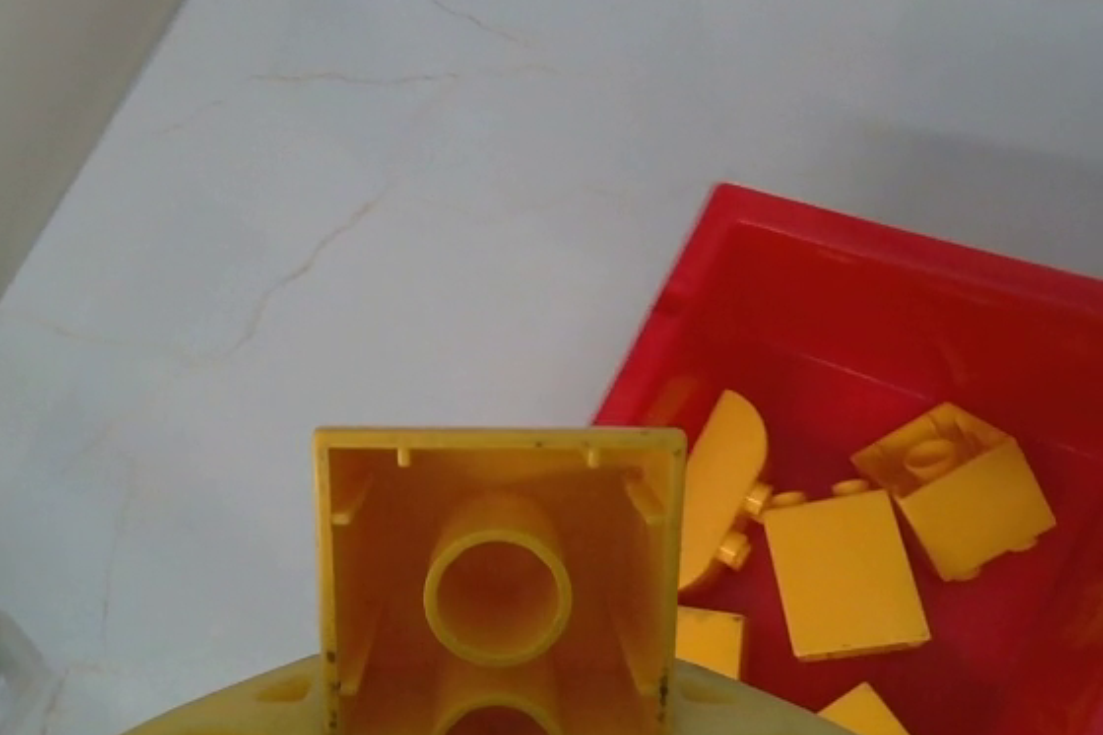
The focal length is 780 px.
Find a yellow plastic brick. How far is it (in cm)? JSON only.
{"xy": [958, 479], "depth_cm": 19.5}
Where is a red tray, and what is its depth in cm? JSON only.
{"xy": [849, 324], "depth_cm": 20.6}
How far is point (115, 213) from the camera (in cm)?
41.9
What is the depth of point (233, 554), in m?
0.32
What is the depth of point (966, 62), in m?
0.26
